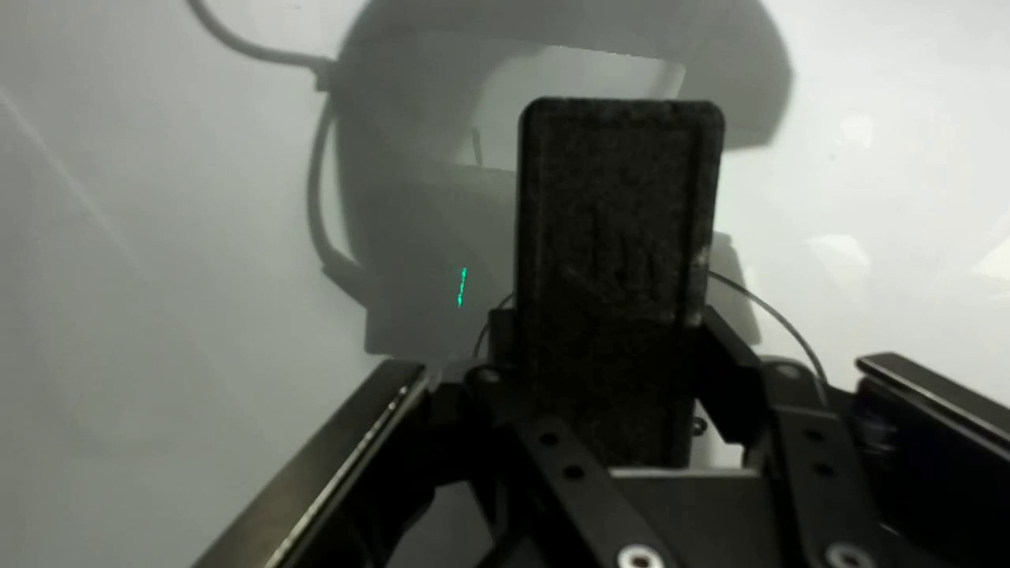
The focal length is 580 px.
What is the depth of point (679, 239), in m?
0.156
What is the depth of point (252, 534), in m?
0.081
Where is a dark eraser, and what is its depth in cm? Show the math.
Position in the image: (619, 213)
Endpoints: (515, 279), (706, 285)
Size in the image = sqrt((706 - 515)**2 + (285 - 279)**2) = 191 px
Real size ~ 5.2 cm
Distance = focal length * real size / size in the image = 580 * 5.2 / 191 = 15.8 cm
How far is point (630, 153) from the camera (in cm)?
15.5
